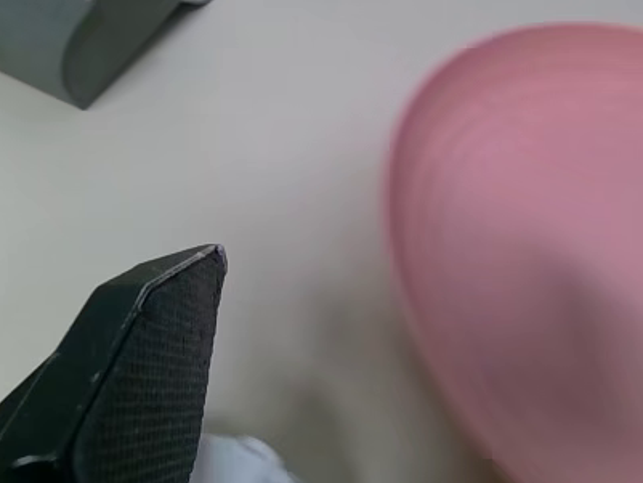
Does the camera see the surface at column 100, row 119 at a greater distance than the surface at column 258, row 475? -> yes
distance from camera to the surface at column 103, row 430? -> 6.5 centimetres
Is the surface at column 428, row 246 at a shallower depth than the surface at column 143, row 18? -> yes
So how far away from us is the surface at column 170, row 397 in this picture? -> 8.1 centimetres
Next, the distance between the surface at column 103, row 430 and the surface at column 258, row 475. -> 7.3 centimetres
